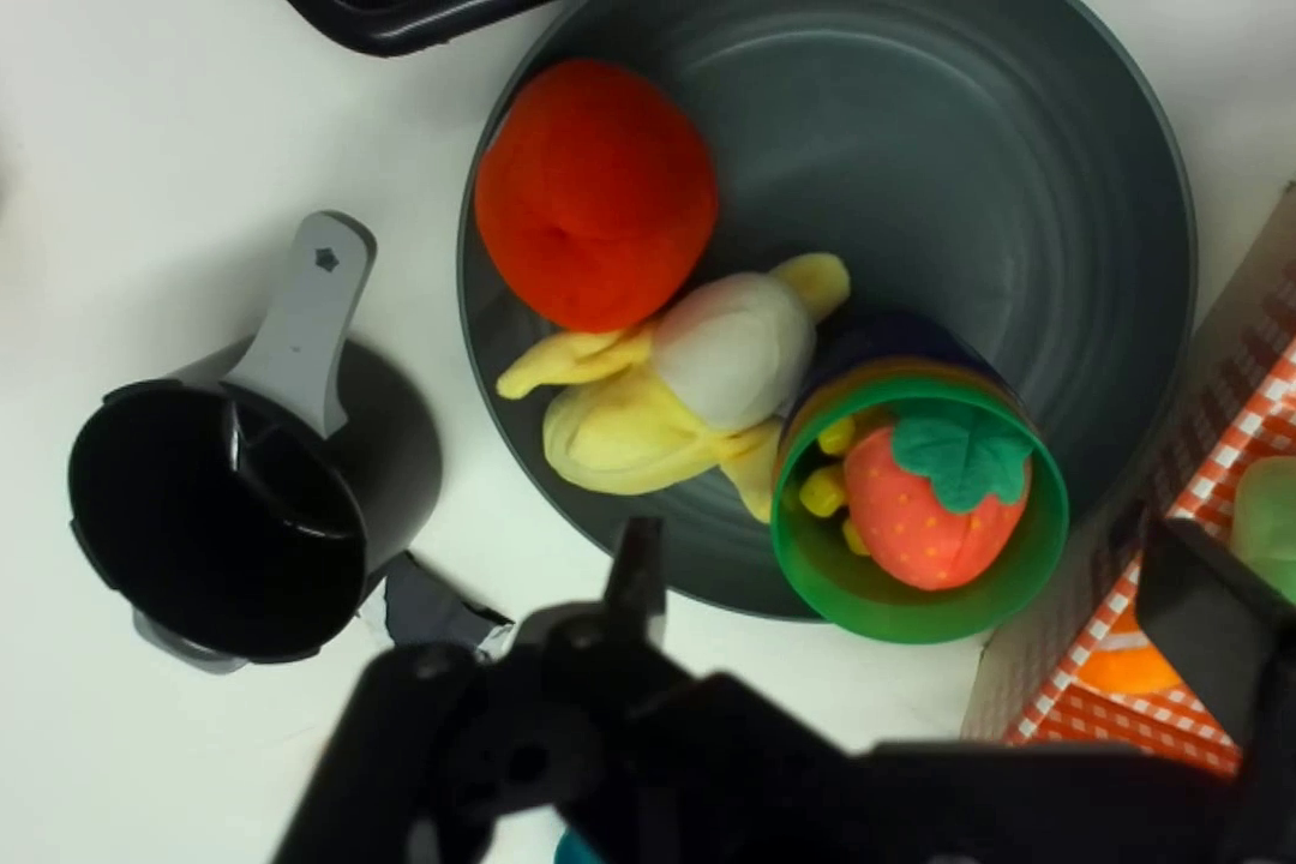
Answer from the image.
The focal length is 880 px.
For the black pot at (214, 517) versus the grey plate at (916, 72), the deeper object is the black pot.
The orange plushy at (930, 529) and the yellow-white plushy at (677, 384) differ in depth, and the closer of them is the orange plushy.
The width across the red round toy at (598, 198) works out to 7.1cm.
